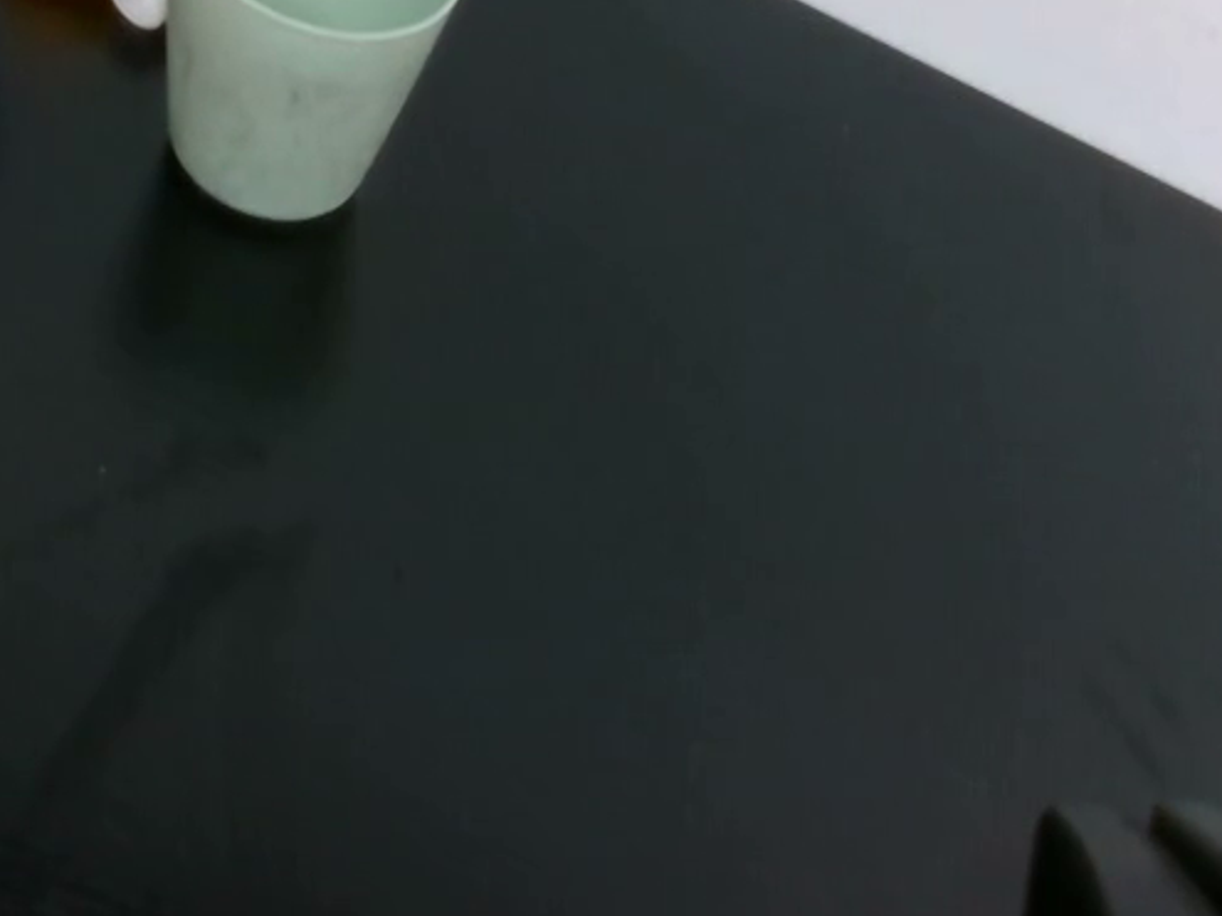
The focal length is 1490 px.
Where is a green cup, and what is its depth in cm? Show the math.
Location: (304, 35)
Endpoints: (166, 55), (430, 55)
Apparent size = 430 − 166 = 264 px
Real size ≈ 7.4 cm
Depth = focal length × real size ÷ apparent size = 1490 × 7.4 ÷ 264 = 41.8 cm
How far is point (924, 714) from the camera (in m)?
0.45
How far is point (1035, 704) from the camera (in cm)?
46.5
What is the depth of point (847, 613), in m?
0.46
